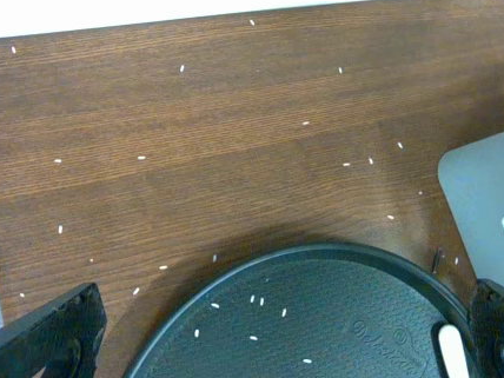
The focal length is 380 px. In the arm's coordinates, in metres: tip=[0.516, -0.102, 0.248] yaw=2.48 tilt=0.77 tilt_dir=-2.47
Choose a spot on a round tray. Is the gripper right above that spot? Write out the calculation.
Round tray: at (326, 309)
Spot straight below the gripper: (222, 286)
Gap right in the image ~ 0.095 m
Gap up in the image ~ -0.019 m
Image right, in the arm's axes = (cos(yaw), sin(yaw)) = (cos(2.48), sin(2.48)) = (-0.789, 0.614)
Image up, in the arm's axes = (-sin(yaw), cos(yaw)) = (-0.614, -0.789)
Move = gap right * image right + gap up * image up = 0.095 * (-0.789, 0.614) + (-0.019) * (-0.614, -0.789) = (-0.063, 0.073) m
New position = tip + move = (0.516, -0.102) + (-0.063, 0.073) = (0.453, -0.029) m
Distance to move = sqrt((-0.063)**2 + 0.073**2) = 0.096 m
Lined up (within 0.02 m)? 0.096 >= 0.02, so no
